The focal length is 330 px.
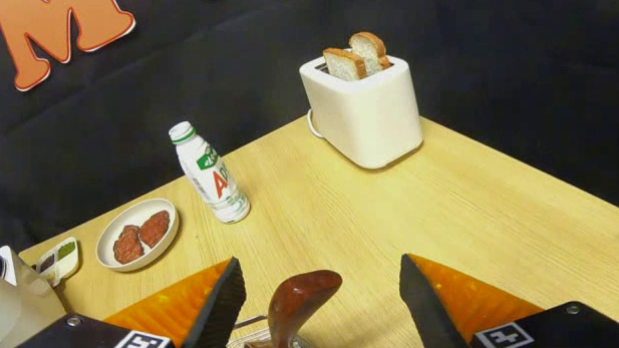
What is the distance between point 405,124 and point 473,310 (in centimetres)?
41.3

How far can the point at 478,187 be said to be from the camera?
400 mm

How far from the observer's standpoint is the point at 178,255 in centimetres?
50.2

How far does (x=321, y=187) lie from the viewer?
21.03 inches

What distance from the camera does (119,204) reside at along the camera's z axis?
2.648ft

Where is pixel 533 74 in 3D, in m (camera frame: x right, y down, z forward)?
(0.562, -0.254, 0.628)

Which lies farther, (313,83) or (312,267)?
(313,83)

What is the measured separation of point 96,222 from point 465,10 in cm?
115.0

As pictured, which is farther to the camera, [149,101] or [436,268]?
[149,101]

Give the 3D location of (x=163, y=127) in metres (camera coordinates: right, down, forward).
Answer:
(-0.372, -0.120, 0.753)

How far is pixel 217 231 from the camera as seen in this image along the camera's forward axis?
52.6 cm

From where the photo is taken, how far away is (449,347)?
0.264ft

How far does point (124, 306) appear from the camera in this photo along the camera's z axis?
0.424m

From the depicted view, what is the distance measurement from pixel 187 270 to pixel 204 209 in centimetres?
16.4

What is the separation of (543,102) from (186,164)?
82.1cm

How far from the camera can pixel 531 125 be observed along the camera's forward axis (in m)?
0.720

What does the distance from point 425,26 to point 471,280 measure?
971 mm

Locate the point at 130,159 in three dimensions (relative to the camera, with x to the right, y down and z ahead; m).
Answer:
(-0.469, -0.024, 0.759)

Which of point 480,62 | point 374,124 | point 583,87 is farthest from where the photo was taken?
point 480,62

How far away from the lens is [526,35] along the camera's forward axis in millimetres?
579

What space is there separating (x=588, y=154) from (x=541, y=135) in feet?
0.514

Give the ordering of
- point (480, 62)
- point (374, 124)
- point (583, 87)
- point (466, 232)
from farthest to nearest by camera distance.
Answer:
point (480, 62), point (583, 87), point (374, 124), point (466, 232)

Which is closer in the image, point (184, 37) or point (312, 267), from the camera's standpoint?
point (312, 267)
